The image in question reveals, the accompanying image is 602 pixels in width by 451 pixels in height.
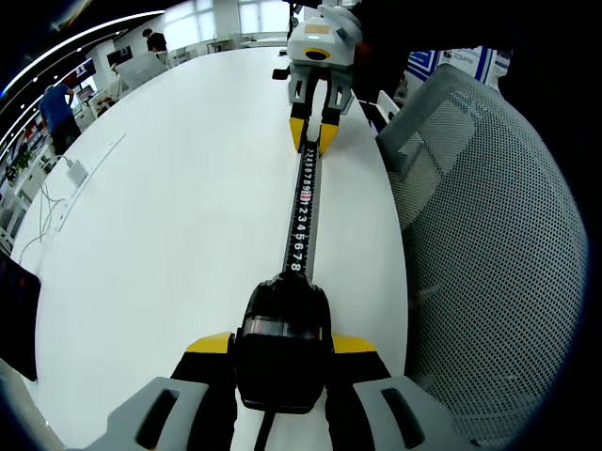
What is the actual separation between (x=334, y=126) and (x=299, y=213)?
0.421 feet

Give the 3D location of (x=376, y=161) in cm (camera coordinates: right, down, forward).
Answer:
(12.7, -11.2, 26.1)

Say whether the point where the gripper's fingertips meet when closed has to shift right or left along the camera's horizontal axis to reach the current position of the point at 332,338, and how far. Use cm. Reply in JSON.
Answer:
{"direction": "right", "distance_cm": 1.9}

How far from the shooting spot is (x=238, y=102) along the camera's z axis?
0.354m

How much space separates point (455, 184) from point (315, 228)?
0.574 ft

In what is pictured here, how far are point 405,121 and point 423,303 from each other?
0.278m

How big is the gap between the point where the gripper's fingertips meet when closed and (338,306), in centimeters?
6.1

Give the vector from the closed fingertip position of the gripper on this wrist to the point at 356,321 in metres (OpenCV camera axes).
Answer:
(0.053, 0.015, 0.041)

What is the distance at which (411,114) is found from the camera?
23.6cm

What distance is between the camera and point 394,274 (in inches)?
7.00

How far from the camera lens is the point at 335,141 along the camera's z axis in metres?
0.279

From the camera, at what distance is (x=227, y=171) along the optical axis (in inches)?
9.43

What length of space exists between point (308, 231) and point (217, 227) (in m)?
0.094

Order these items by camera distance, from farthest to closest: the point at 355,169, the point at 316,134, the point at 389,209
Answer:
the point at 316,134
the point at 355,169
the point at 389,209

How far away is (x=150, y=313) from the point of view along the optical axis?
0.150 meters

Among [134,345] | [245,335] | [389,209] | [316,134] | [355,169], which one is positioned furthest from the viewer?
[316,134]

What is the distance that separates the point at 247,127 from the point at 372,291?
30.5cm

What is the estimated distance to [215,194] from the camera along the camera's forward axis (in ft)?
0.722

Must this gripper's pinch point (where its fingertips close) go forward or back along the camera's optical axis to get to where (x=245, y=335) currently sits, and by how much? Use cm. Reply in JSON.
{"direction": "back", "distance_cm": 2.8}

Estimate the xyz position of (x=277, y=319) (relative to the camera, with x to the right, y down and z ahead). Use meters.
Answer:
(-0.007, 0.040, 0.091)

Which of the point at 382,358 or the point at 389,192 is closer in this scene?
the point at 382,358

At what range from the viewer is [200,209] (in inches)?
8.27

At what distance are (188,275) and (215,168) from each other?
147mm

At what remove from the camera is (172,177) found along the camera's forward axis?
237mm

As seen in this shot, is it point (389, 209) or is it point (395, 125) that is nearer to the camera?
point (389, 209)

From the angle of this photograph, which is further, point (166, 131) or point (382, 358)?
point (166, 131)

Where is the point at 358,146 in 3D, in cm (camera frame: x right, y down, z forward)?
(10.7, -14.2, 27.7)
